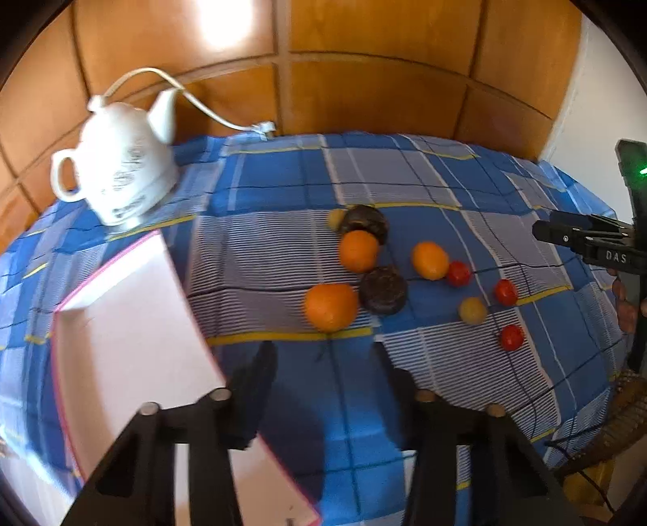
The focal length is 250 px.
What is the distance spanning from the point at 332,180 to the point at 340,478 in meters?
0.329

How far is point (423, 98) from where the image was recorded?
1.203 ft

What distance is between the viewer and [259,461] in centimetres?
13.8

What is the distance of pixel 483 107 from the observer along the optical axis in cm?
37.0

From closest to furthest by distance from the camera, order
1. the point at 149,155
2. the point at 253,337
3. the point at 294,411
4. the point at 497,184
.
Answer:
1. the point at 294,411
2. the point at 253,337
3. the point at 149,155
4. the point at 497,184

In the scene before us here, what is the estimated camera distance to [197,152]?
369 mm

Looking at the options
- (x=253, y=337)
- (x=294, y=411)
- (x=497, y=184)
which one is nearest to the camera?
(x=294, y=411)

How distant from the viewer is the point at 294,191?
0.298 m

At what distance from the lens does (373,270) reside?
21.2cm

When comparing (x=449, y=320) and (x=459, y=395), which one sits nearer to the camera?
(x=459, y=395)

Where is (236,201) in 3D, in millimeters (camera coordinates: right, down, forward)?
(-105, -99, 282)

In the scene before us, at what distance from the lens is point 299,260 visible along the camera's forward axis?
23.8 cm

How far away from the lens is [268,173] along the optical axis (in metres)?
0.319

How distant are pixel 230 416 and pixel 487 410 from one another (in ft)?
0.285

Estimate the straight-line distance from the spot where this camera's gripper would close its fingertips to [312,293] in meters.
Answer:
0.060

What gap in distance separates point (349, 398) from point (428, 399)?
0.107 m

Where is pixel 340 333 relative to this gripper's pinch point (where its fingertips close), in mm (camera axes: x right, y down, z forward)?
(16, 7, 69)

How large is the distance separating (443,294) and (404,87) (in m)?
0.406

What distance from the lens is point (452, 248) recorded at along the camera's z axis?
259 mm

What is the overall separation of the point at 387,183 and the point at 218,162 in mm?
263

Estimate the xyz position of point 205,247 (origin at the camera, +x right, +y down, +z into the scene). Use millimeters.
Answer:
(-120, -35, 236)

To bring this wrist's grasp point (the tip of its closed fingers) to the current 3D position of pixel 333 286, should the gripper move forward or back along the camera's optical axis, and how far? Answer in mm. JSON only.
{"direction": "forward", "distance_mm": 54}

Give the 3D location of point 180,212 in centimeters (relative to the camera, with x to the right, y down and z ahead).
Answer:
(-18.0, -8.8, 27.2)

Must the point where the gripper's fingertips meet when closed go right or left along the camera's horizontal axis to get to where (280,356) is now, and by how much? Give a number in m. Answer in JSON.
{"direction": "left", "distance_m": 0.031}

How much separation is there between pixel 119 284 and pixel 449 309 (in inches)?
13.96

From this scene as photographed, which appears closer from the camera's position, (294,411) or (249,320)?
(294,411)

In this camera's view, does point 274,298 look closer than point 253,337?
No
